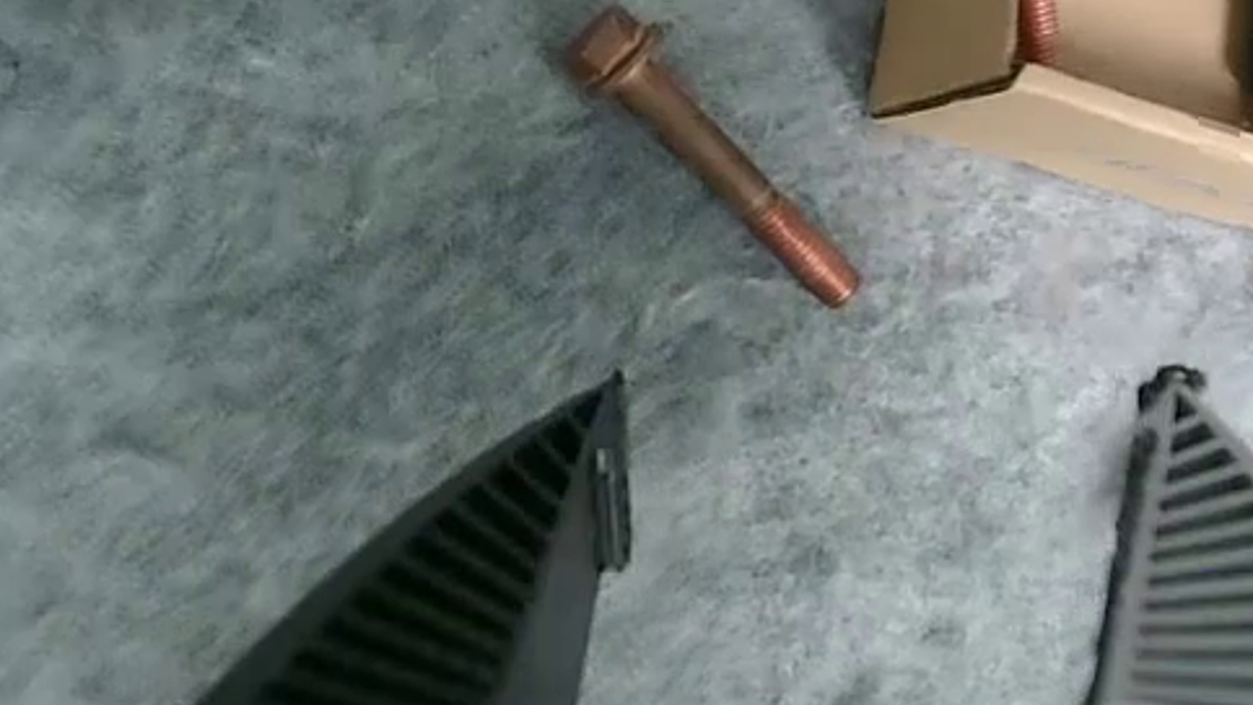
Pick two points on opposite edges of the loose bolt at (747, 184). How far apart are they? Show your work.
True size ≈ 7.5 cm
Edge pixels: (589, 26), (855, 292)
Size in the image = √((855 - 589)² + (292 - 26)²) = 376 px
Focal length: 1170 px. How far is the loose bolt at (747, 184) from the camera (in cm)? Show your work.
Distance from the camera = focal length · true size / size in the image = 1170 · 7.5 / 376 = 23.3 cm
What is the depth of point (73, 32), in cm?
19.5
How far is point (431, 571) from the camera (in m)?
0.099
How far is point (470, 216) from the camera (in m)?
0.216
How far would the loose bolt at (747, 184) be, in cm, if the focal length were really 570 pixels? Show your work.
Distance from the camera = focal length · true size / size in the image = 570 · 7.5 / 376 = 11.4 cm
